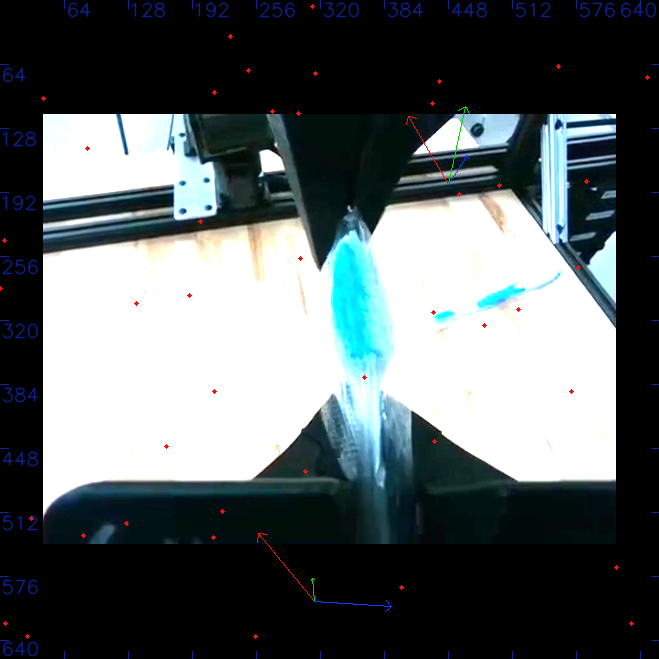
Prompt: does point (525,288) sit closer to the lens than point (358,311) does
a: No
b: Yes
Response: a

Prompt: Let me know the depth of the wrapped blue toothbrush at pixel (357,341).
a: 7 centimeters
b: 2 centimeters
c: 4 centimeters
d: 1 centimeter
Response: a

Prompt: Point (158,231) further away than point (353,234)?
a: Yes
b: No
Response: a

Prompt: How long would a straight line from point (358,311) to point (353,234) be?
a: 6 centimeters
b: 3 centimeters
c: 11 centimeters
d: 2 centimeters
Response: d

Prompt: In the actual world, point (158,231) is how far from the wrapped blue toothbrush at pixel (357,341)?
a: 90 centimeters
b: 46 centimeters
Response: b

